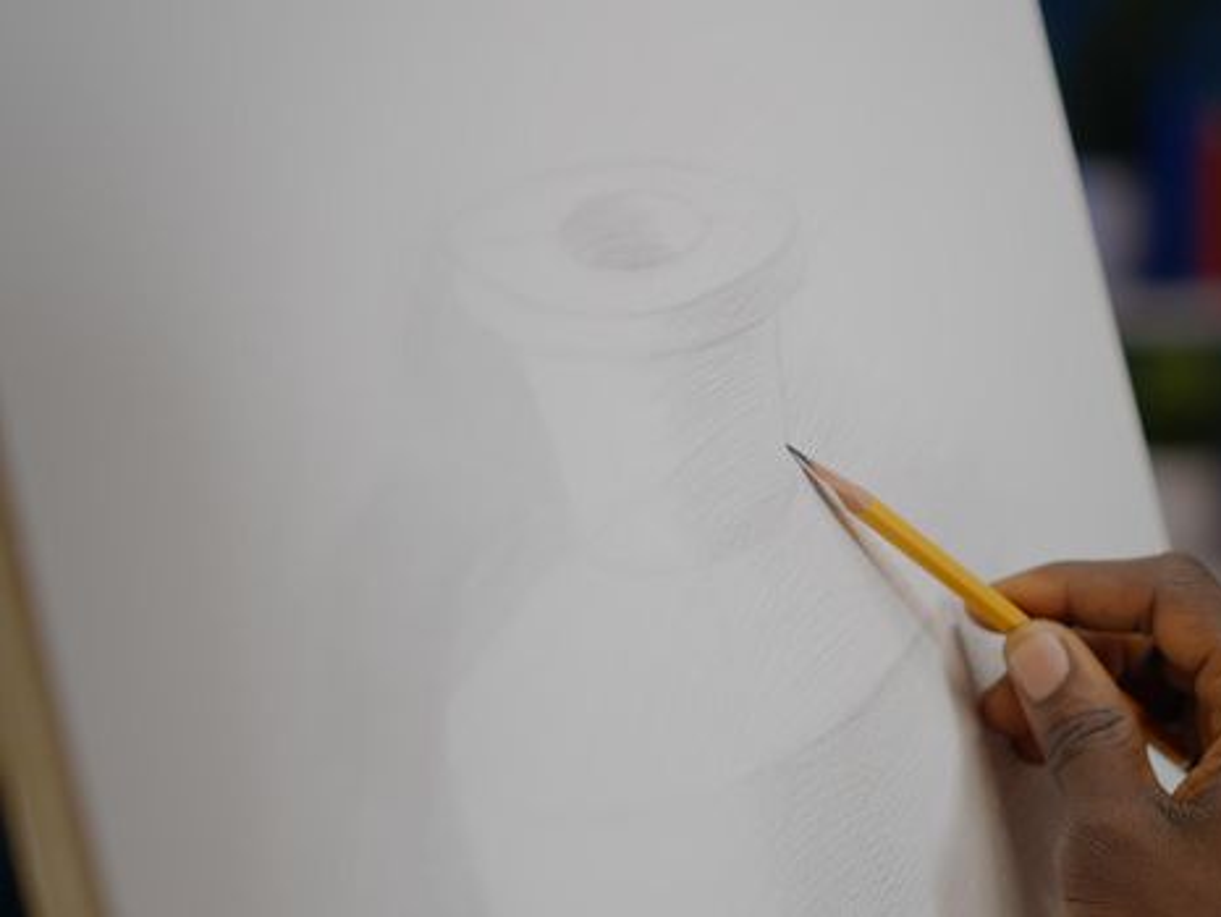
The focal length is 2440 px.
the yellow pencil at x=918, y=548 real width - 0.6 cm
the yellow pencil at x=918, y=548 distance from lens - 60.0 cm
